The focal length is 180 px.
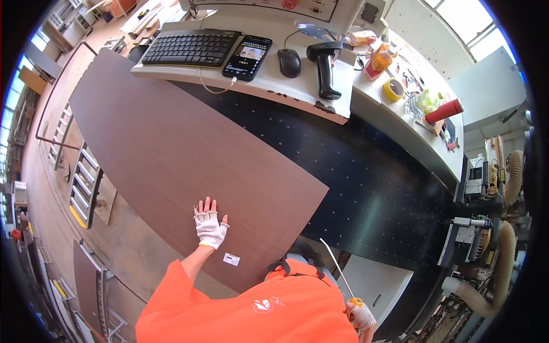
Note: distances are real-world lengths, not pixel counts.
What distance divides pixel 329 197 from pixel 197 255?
54.4cm

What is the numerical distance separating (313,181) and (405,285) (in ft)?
3.182

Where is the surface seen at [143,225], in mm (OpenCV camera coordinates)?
(-1219, 526, 1353)

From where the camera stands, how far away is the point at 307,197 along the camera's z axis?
0.664 metres

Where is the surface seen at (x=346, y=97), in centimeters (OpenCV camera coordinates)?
(19.6, -18.4, 37.8)

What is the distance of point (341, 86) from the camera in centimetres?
38.3

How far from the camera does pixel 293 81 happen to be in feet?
1.222

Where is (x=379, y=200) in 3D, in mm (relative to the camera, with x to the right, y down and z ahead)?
(520, 137, 691)

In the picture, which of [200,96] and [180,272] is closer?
[180,272]

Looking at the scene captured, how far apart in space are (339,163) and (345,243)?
35.4 cm

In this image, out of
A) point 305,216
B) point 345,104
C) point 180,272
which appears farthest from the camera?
point 305,216

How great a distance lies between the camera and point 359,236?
677 mm

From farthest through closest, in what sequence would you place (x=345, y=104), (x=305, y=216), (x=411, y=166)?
(x=411, y=166)
(x=305, y=216)
(x=345, y=104)

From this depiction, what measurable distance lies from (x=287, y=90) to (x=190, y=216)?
54.4cm

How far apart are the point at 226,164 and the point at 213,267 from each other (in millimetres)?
422

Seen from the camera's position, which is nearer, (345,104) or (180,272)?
(180,272)

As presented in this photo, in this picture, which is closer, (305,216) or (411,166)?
(305,216)

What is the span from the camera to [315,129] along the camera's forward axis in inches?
28.06

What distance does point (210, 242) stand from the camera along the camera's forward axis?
22.61 inches

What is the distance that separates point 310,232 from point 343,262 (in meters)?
1.136

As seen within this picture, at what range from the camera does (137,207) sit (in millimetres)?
581

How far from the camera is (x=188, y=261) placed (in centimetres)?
46.5

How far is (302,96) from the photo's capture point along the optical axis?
1.193 feet
